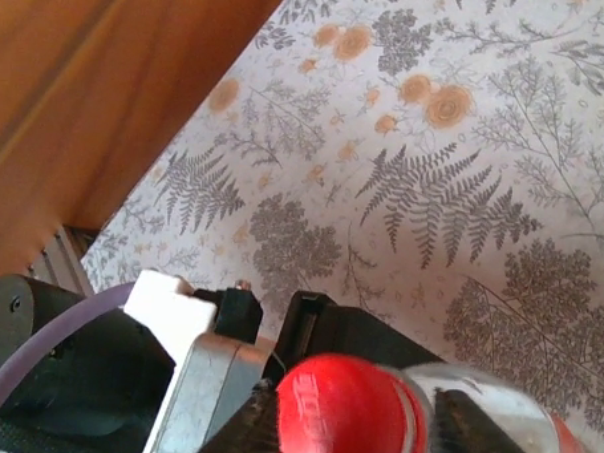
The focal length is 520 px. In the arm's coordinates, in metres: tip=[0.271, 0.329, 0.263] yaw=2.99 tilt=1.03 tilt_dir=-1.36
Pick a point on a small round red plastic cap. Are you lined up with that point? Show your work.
Small round red plastic cap: pixel (340, 432)
Where the gripper would land if it went straight down: (377, 422)
Error right in the image ~ -0.006 m
Error up in the image ~ -0.002 m
Image right, in the arm's axes = (cos(yaw), sin(yaw)) = (cos(2.99), sin(2.99)) = (-0.989, 0.151)
Image up, in the arm's axes = (-sin(yaw), cos(yaw)) = (-0.151, -0.989)
Move = error right * image right + error up * image up = -0.006 * (-0.989, 0.151) + (-0.002) * (-0.151, -0.989) = (0.006, 0.001) m
New position = tip + move = (0.271, 0.329) + (0.006, 0.001) = (0.277, 0.330) m
Length of the move = sqrt(0.006**2 + 0.001**2) = 0.006 m
Lined up (within 0.02 m)? 0.006 < 0.02, so yes
